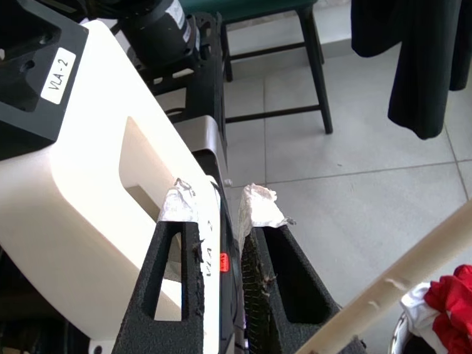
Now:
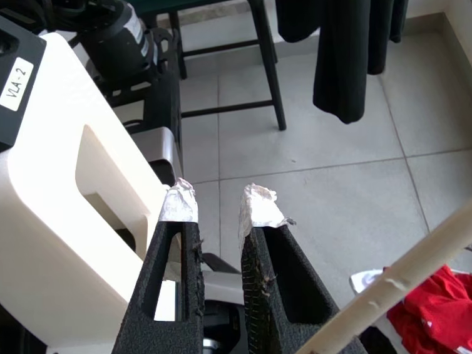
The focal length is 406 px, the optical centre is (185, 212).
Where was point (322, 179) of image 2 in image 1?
[369, 184]
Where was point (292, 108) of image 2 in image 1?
[339, 111]
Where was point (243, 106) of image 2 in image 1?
[290, 111]
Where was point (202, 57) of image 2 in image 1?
[248, 61]
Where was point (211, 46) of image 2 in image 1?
[257, 49]
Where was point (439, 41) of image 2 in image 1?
out of view
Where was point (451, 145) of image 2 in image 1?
out of view
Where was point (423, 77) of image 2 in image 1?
out of view
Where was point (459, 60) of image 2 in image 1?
out of view
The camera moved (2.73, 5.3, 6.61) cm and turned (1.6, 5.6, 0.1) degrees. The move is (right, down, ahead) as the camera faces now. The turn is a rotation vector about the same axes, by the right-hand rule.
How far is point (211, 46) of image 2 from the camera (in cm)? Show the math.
Match in image 1: (257, 49)
Lens distortion: small
Without the rotation = (257, 49) rotated by (-1.6, -5.6, -0.1) degrees = (216, 64)
Disparity in y = 64 - 46 = 18 px
Pixels from centre = 64 - 212 = -148 px
Depth = (focal length * move down - pixels from centre * move ahead) / disparity = (406 * 5.3 - (-148) * 6.61) / 18 = (2151.8 - (-978.28)) / 18 = 3130.08 / 18 = 173.9 cm
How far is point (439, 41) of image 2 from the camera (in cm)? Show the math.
Match in image 1: out of view, so can't triangulate
Depth by eye ~ 152.7 cm
